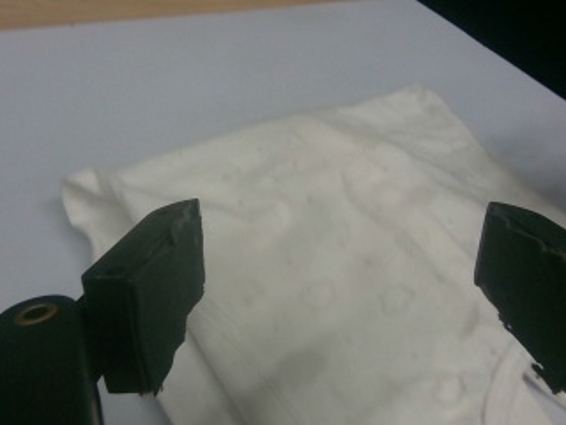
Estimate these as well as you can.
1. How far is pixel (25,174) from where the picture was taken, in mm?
About 194 millimeters.
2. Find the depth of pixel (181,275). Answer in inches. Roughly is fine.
Approximately 3 inches.
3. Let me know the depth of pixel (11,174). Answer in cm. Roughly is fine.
Estimated at 19 centimeters.
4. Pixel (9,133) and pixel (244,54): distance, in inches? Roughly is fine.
Roughly 7 inches.
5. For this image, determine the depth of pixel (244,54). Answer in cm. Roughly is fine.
The camera is 31 centimeters from pixel (244,54).
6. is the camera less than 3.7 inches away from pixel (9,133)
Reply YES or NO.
NO
